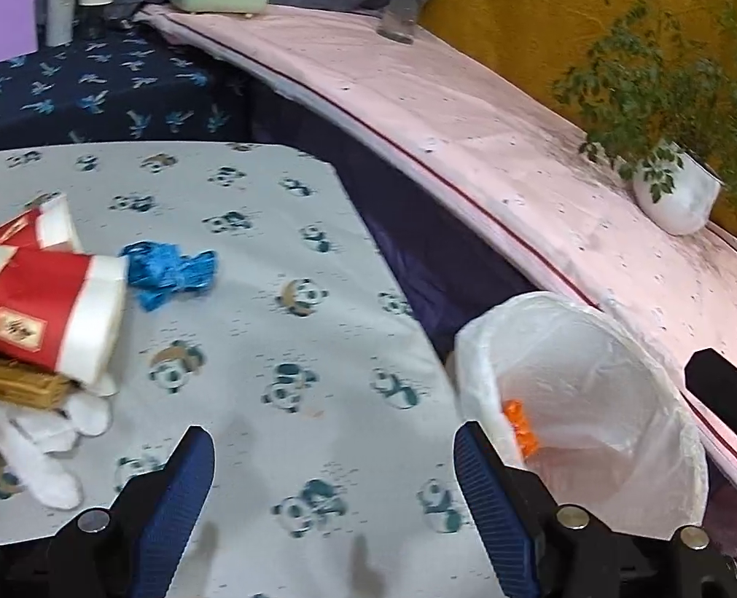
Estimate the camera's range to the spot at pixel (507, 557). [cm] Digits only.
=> 7.6
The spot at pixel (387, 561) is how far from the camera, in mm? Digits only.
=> 198
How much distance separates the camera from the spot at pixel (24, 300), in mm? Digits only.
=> 166
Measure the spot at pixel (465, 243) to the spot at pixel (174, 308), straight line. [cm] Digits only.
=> 42.4
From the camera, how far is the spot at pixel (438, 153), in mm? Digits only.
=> 467
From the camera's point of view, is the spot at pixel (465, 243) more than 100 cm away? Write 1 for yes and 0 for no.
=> 0
